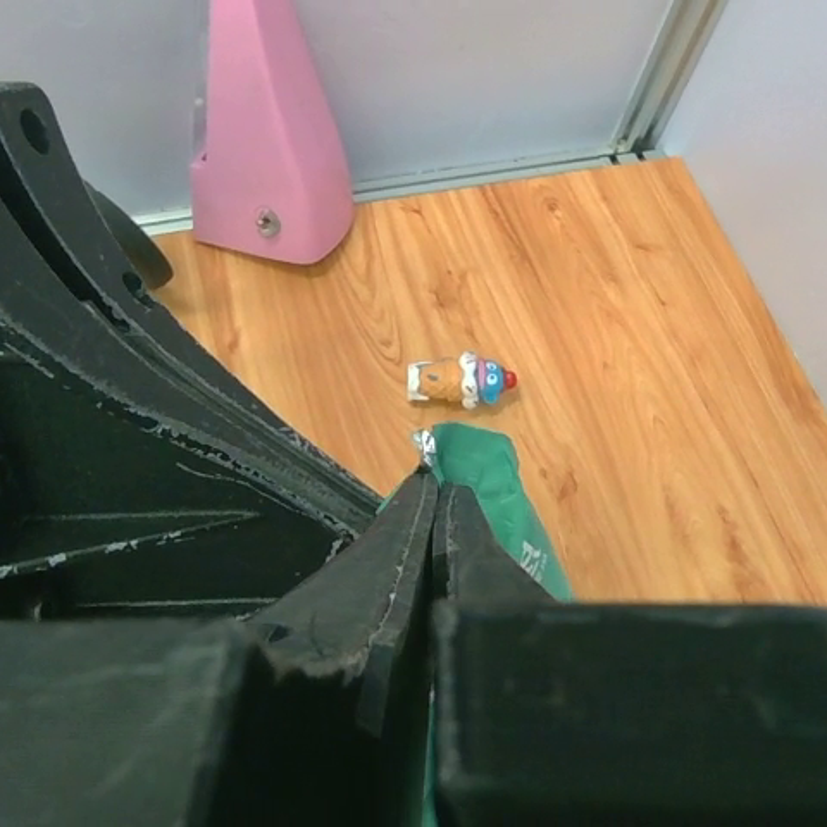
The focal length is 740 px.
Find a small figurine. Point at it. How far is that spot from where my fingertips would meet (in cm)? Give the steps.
Where the fingertips would meet: pixel (438, 498), depth: about 14.9 cm
Small figurine: pixel (467, 379), depth: about 53.0 cm
Ahead = object depth - fingertip depth = 53.0 - 14.9 = 38.1 cm
Right of the fingertips: about 0.6 cm
Down from the fingertips: about -3.9 cm
Straight-line distance = sqrt(ahead^2 + right^2 + down^2) = sqrt(38.1^2 + 0.6^2 + (-3.9)^2) = 38.3 cm
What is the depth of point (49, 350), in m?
0.11
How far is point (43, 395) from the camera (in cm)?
12.5
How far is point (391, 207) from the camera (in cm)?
63.2
